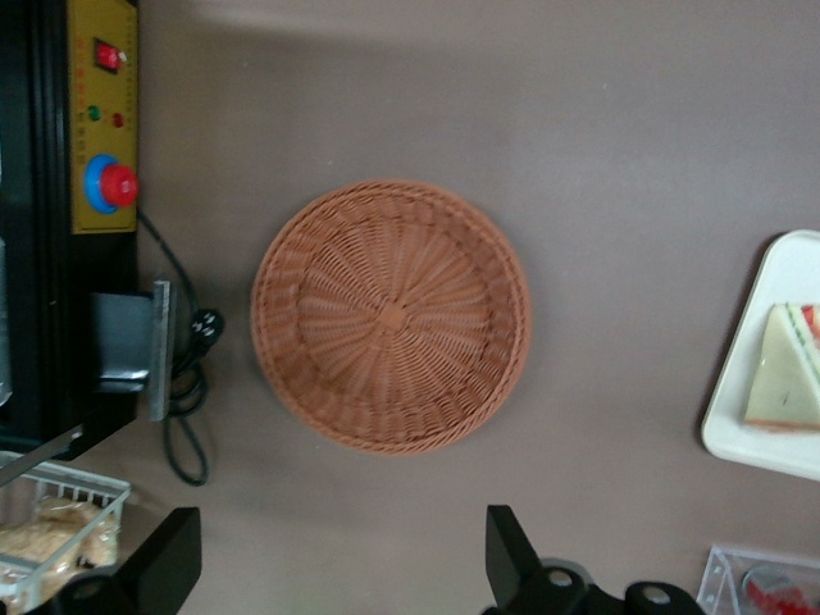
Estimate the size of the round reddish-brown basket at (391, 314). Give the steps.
Real size ≈ 29.0 cm
Edges: (251, 317), (529, 317)
Size in the image = 529 - 251 = 278 px
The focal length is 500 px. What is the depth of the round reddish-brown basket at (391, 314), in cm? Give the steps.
Distance = focal length * real size / size in the image = 500 * 29.0 / 278 = 52.2 cm
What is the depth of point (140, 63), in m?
0.533
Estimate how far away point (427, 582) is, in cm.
63.4
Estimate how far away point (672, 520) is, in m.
0.599
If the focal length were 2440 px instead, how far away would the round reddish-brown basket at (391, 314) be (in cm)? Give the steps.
Distance = focal length * real size / size in the image = 2440 * 29.0 / 278 = 254.5 cm
